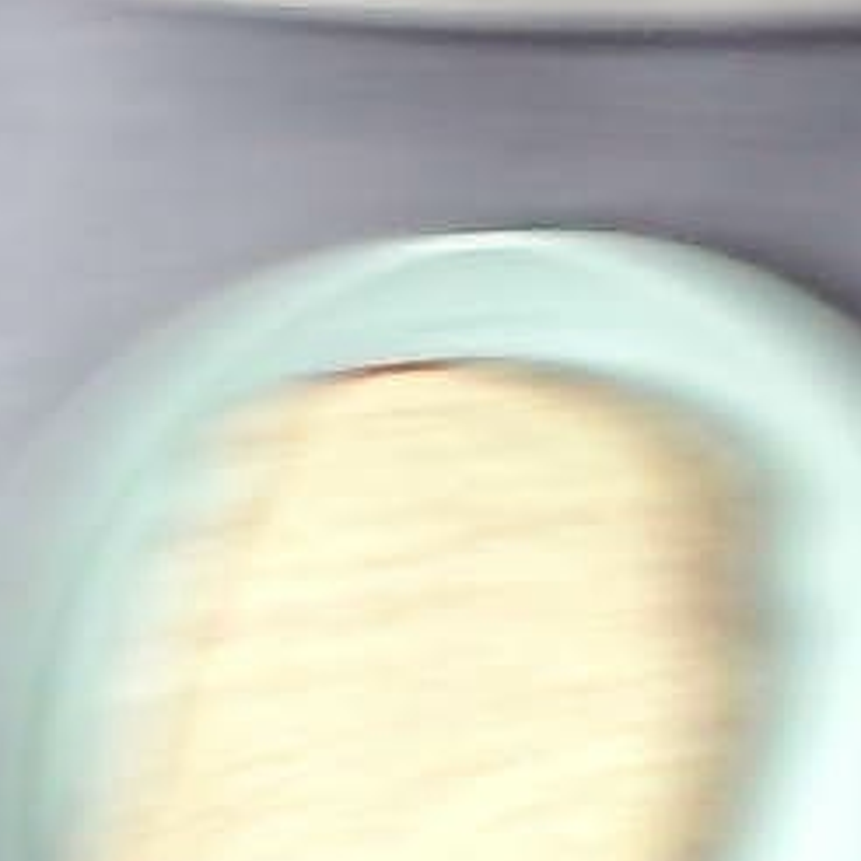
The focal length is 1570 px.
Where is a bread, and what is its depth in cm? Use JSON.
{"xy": [397, 838], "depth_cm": 27.1}
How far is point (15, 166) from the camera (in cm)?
38.4
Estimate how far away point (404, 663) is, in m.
0.279
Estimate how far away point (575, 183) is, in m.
0.313
